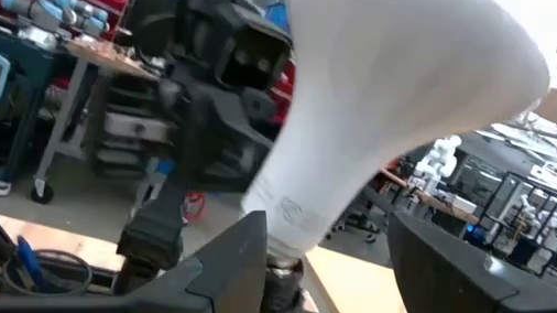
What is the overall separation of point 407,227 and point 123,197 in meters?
2.71

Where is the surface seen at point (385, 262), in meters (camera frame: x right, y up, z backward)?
(1.099, -1.086, -3.556)

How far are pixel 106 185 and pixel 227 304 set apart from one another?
279.6cm

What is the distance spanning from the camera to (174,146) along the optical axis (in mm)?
208

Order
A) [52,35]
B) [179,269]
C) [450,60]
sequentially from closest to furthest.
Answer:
[179,269] < [450,60] < [52,35]

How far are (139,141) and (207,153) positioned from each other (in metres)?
0.04

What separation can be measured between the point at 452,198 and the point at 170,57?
3599mm

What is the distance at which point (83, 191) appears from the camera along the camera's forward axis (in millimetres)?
2369

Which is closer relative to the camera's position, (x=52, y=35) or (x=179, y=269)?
(x=179, y=269)

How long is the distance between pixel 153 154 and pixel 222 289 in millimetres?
164

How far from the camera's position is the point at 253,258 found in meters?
0.09

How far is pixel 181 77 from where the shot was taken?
0.22 m

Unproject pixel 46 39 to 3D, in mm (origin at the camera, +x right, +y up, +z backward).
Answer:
(-1244, 630, -1954)

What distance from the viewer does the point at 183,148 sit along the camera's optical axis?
20.2 centimetres

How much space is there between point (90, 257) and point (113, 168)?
49.3 cm

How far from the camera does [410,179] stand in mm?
3271

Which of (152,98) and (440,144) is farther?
(440,144)

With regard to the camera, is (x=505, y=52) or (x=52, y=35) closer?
(x=505, y=52)

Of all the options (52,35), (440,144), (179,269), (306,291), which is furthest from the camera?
(440,144)

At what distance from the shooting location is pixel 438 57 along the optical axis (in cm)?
8.8

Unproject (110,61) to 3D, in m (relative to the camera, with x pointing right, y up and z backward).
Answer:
(-0.921, 0.523, -1.989)

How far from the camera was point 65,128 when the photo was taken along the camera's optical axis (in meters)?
2.14

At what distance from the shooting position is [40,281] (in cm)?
42.0
